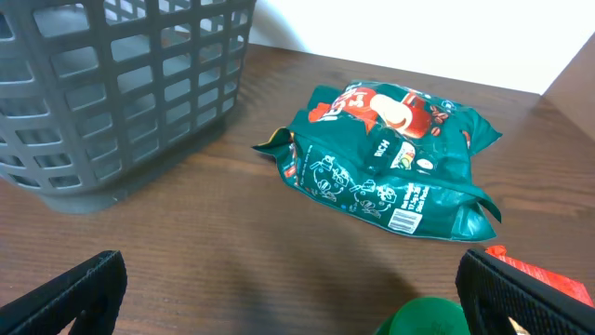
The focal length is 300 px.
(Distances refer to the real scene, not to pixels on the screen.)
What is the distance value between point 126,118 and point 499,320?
0.244 meters

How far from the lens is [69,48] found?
0.162 m

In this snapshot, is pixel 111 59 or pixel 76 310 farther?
pixel 111 59

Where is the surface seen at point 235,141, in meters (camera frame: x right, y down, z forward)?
(-0.070, -0.029, 0.360)

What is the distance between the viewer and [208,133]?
35.2 centimetres

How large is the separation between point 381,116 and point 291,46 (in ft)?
1.108

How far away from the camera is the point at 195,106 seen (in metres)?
0.281

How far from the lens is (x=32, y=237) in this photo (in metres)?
0.234

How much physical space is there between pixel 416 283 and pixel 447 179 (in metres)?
0.094

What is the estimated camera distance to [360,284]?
0.831 feet

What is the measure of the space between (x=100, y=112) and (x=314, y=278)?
0.667 feet

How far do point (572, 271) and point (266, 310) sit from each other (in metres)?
0.310

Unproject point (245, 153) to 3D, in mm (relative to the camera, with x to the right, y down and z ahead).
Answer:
(-56, -15, 347)

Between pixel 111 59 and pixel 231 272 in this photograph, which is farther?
pixel 231 272

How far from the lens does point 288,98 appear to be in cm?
45.2

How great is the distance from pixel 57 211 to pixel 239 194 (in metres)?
0.154

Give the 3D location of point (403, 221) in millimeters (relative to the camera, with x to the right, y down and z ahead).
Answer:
(97, 50, 270)

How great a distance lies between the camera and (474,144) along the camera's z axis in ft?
1.116

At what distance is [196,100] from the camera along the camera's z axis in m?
0.277

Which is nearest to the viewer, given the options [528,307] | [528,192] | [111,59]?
[528,307]

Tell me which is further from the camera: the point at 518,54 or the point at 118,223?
the point at 518,54

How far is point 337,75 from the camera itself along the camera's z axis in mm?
537

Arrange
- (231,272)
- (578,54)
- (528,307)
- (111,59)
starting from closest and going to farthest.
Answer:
(528,307), (111,59), (231,272), (578,54)
